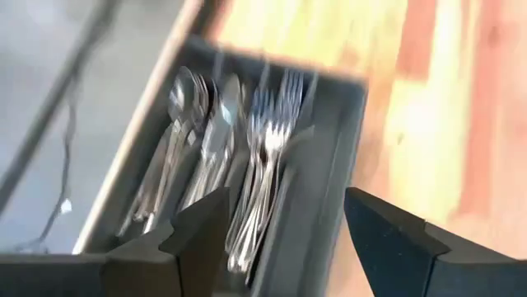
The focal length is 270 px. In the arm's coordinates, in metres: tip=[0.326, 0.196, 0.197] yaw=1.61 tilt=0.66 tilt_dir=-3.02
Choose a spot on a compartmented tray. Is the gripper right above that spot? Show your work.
Compartmented tray: at (302, 231)
Going straight down, the gripper lands at: (286, 220)
Error right in the image ≈ 0.018 m
Error up in the image ≈ -0.012 m
Image right, in the arm's axes = (cos(yaw), sin(yaw)) = (cos(1.61), sin(1.61)) = (-0.039, 0.999)
Image up, in the arm's axes = (-sin(yaw), cos(yaw)) = (-0.999, -0.039)
Move = error right × image right + error up × image up = 0.018 × (-0.039, 0.999) + (-0.012) × (-0.999, -0.039) = (0.011, 0.018) m
Goal = tip + move = (0.326, 0.196) + (0.011, 0.018) = (0.337, 0.214) m
Length of the move = √(0.011² + 0.018²) = 0.021 m
Lined up (within 0.02 m)? 0.021 ≥ 0.02, so no
